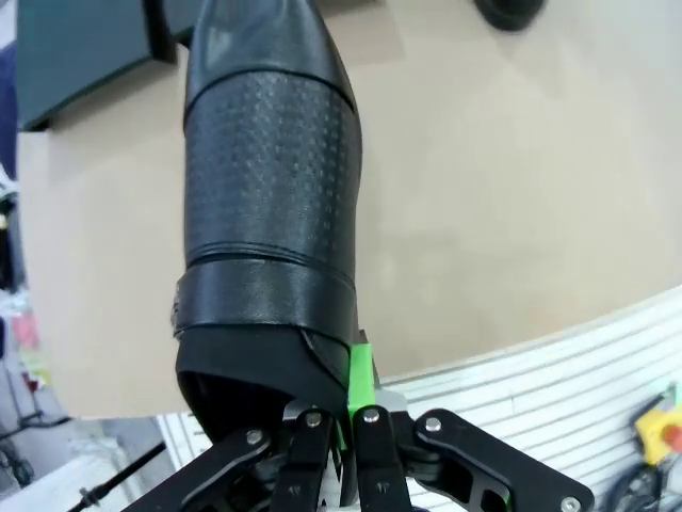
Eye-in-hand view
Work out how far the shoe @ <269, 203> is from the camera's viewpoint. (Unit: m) 0.123
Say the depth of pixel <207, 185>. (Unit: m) 0.125
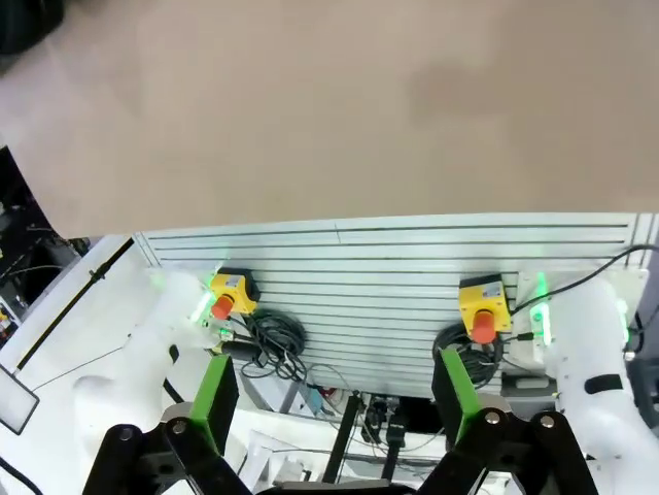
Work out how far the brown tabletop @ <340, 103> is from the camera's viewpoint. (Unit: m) 0.339
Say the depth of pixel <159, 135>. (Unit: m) 0.428
